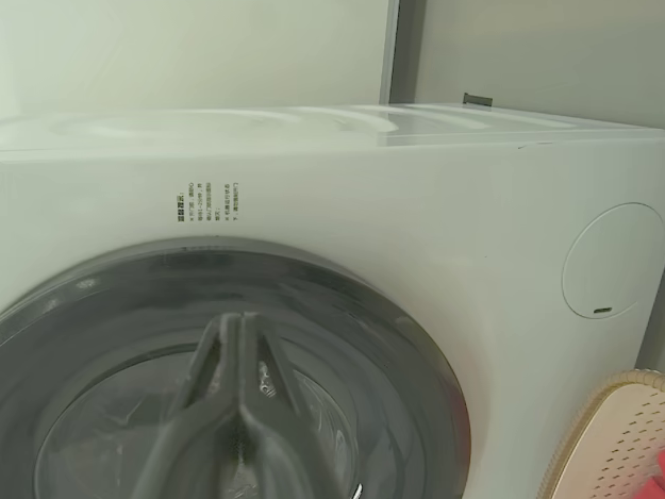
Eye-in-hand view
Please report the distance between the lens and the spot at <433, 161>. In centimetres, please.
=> 44.7
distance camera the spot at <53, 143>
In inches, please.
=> 17.3
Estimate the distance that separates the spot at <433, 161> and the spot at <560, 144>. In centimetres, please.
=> 11.1
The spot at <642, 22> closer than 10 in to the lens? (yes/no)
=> No.
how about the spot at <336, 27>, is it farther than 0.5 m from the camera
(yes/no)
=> Yes.
